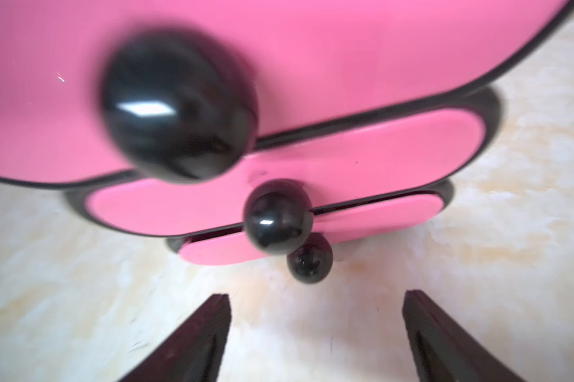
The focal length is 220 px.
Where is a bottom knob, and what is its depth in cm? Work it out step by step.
Pixel: (310, 259)
Edge pixels: (294, 276), (330, 245)
Span in pixels = sqrt((330 - 294)^2 + (276 - 245)^2) = 48 px
Actual span ≈ 2.8 cm
Depth = focal length * actual span / span in pixels = 220 * 2.8 / 48 = 12.8 cm
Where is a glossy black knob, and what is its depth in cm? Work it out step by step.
Pixel: (177, 102)
Edge pixels: (113, 139), (242, 70)
Span in pixels = sqrt((242 - 113)^2 + (139 - 70)^2) = 146 px
Actual span ≈ 3.3 cm
Depth = focal length * actual span / span in pixels = 220 * 3.3 / 146 = 5.0 cm
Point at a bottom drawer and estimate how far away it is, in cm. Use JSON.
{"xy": [388, 215], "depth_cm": 13.6}
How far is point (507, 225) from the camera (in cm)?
16.6
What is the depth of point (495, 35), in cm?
5.6
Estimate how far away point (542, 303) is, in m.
0.141
